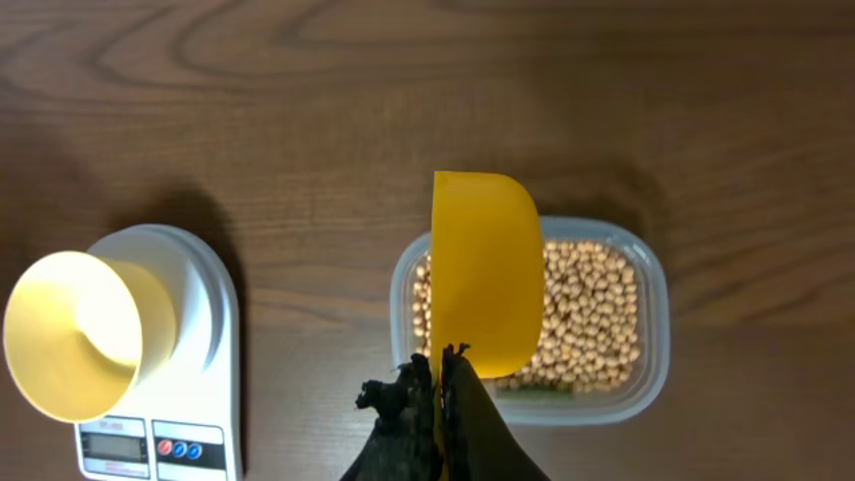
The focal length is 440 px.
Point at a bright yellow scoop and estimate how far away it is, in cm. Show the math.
Location: (485, 233)
Edge pixels: (432, 274), (543, 274)
Size in pixels = 543 − 432 = 111 px
Physical size ≈ 3.0 cm
Depth = focal length × physical size / size in pixels = 440 × 3.0 / 111 = 11.9 cm
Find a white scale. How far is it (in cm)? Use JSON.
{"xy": [164, 438], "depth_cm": 35.8}
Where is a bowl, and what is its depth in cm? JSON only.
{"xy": [529, 406], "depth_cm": 26.0}
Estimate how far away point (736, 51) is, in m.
0.300
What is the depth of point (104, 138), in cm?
39.4
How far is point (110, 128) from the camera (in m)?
0.393
